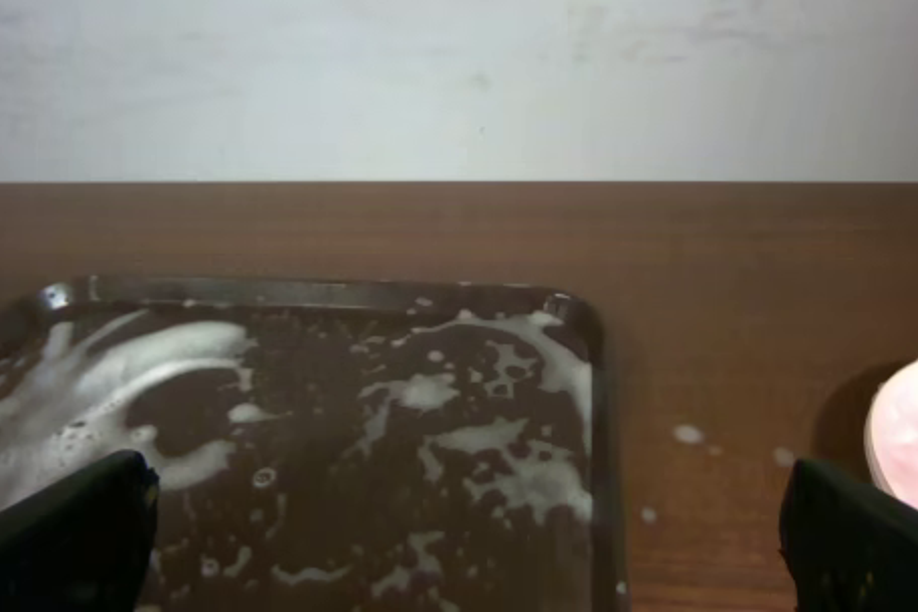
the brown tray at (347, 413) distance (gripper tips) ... 27.3cm.
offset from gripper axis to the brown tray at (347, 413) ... 6.5cm left, then 15.8cm down.
